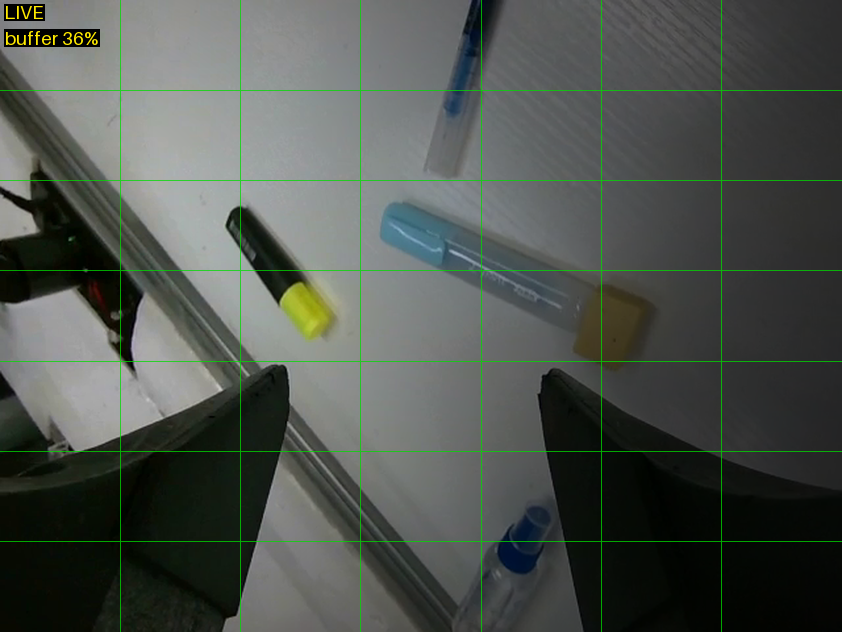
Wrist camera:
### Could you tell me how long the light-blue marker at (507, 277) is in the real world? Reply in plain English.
The object referred to as the light-blue marker at (507, 277) is roughly 115 mm long.

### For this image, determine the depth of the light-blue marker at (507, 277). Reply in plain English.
The light-blue marker at (507, 277) is at a depth of 245 mm.

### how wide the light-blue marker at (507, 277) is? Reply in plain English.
The width across the light-blue marker at (507, 277) works out to 24 mm.

